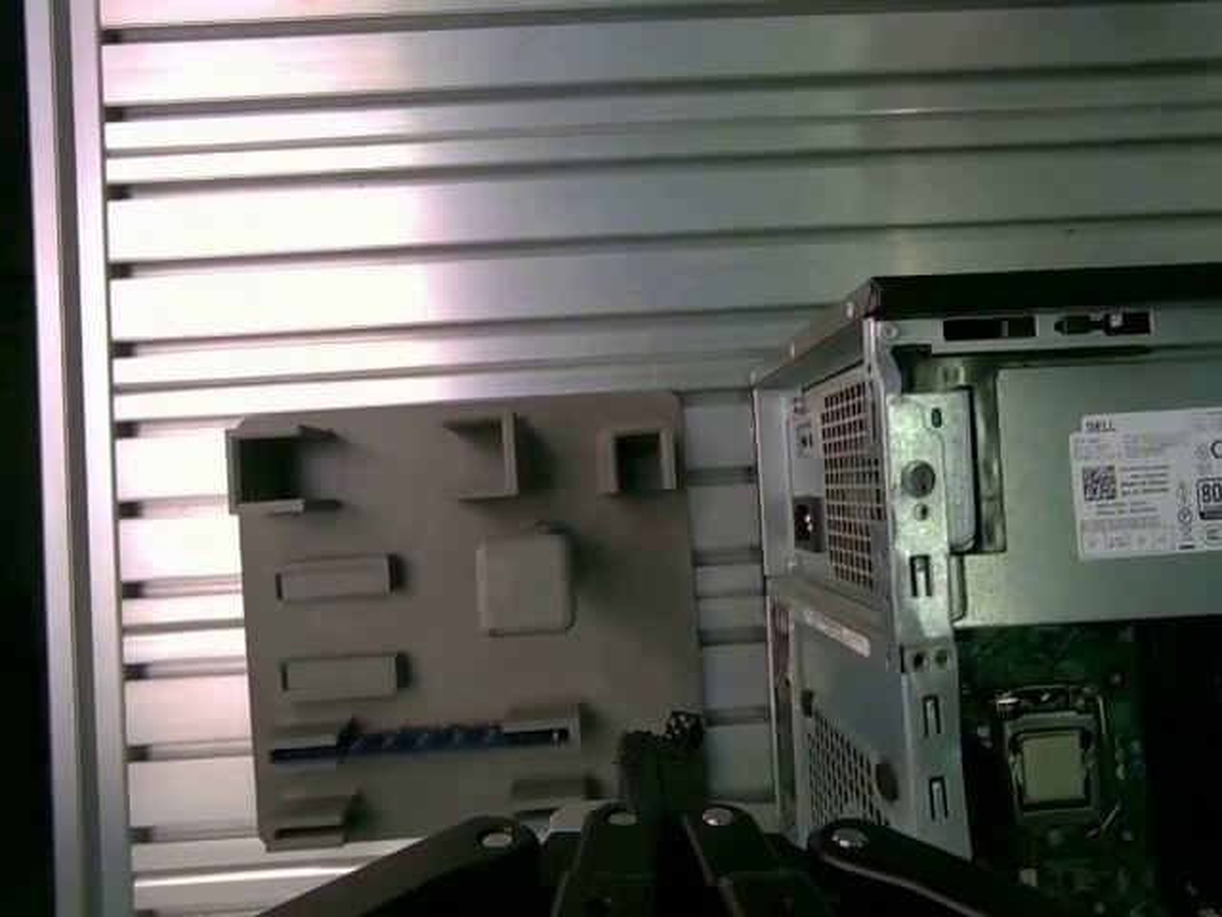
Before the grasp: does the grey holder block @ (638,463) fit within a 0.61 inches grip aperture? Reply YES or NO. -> NO
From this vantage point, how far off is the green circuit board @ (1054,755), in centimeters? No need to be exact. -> Its depth is about 35 centimeters.
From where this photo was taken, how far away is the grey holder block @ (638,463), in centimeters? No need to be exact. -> Its depth is about 36 centimeters.
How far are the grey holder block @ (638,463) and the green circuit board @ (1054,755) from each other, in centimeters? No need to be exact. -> approx 24 centimeters
